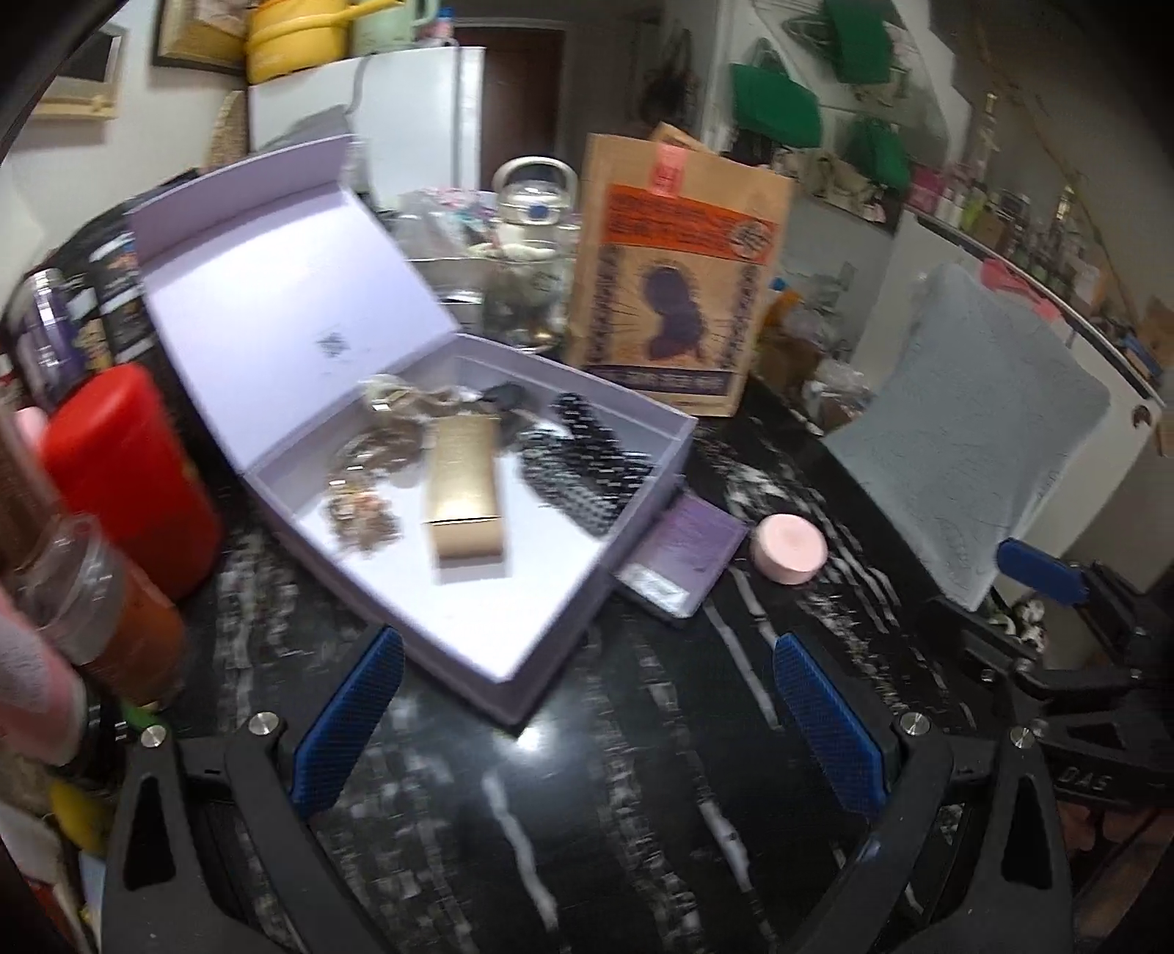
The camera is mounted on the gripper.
For a person standing where the camera is and facing the same way, which hand, right or left, is nearer to the round pink tin at (789,547)?
Options: left | right
Answer:
right
Would panning the wrist camera slightly right bring the round pink tin at (789,547) nearer the image centre?
Options: no | yes
Answer:
yes
